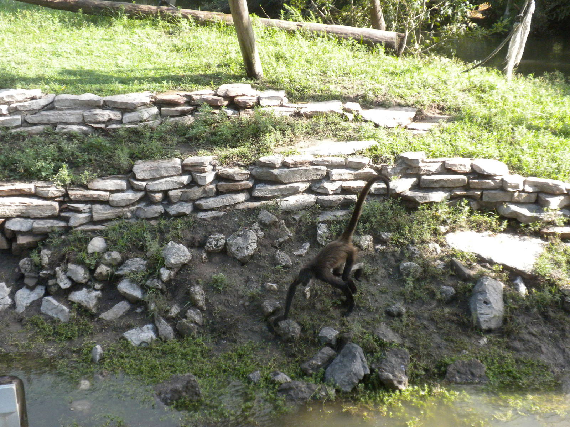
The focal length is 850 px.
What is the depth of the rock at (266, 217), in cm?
683.6
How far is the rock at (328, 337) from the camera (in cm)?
573.6
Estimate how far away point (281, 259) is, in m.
6.52
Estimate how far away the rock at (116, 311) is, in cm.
697.0
